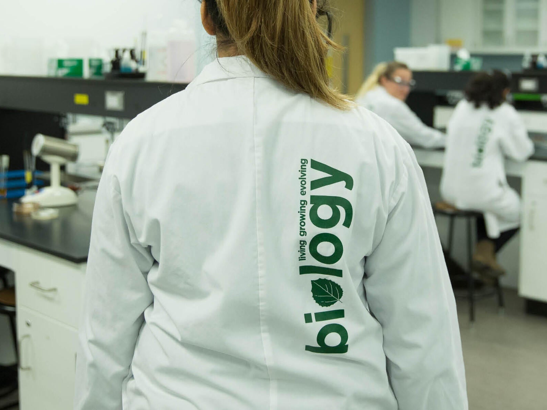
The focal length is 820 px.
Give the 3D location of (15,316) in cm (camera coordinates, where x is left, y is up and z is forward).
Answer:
(81, -35, 262)

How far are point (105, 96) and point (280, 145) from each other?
169 cm

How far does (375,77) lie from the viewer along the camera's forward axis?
462 cm

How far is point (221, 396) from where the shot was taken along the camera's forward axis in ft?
3.56

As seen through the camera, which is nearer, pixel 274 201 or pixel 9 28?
pixel 274 201

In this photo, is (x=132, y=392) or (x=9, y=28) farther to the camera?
(x=9, y=28)

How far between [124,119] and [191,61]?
414 millimetres

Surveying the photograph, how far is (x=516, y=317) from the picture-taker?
3.90 meters

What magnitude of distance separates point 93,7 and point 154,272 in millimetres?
1833

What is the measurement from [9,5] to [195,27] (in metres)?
1.31

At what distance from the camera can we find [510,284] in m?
4.45

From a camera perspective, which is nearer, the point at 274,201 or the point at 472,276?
the point at 274,201

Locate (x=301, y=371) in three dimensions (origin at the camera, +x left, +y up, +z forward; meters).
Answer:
(-0.04, -0.22, 1.08)

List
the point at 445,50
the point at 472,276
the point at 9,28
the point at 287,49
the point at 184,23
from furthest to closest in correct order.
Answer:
the point at 445,50 → the point at 472,276 → the point at 9,28 → the point at 184,23 → the point at 287,49

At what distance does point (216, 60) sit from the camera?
1.11m

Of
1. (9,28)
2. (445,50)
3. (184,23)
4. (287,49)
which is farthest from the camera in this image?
(445,50)

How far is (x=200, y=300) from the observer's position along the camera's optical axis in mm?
1097

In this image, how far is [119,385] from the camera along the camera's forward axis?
1233mm

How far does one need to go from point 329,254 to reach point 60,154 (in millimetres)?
1974

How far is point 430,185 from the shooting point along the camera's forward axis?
4.64 m

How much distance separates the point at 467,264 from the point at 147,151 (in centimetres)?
347

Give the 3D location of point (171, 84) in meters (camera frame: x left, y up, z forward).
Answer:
(0.29, 0.35, 2.35)

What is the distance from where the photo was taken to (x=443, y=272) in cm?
118
